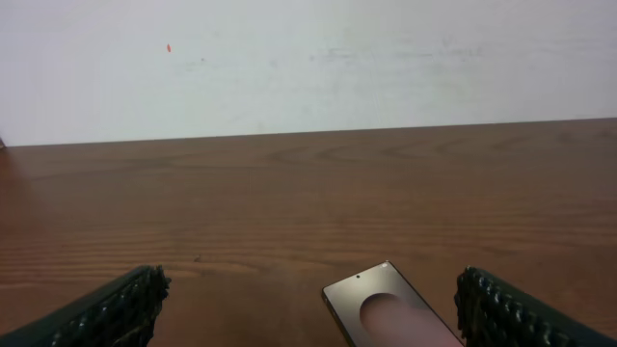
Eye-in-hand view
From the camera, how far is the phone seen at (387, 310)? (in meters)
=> approximately 0.265m
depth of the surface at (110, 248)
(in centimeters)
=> approximately 34.8cm
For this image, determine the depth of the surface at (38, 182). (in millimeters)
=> approximately 475mm
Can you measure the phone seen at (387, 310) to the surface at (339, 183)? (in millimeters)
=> approximately 218mm
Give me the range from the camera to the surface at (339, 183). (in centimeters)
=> approximately 45.6cm
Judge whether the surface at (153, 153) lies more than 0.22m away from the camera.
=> yes
